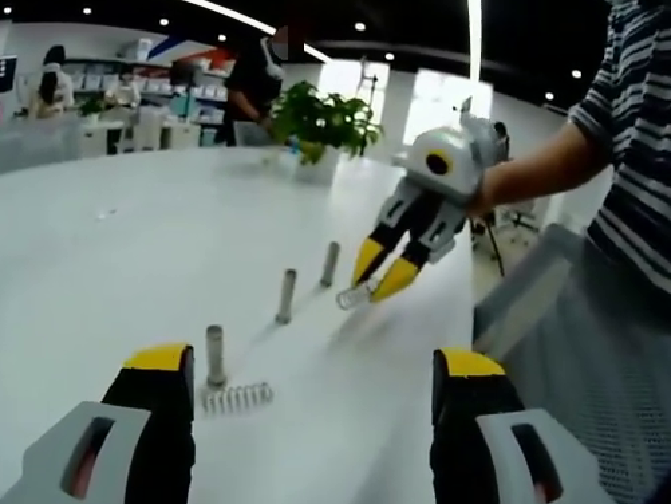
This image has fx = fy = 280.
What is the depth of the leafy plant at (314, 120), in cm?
93.3
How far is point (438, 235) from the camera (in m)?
0.25
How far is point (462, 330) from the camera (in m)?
0.30
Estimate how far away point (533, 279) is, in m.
0.28
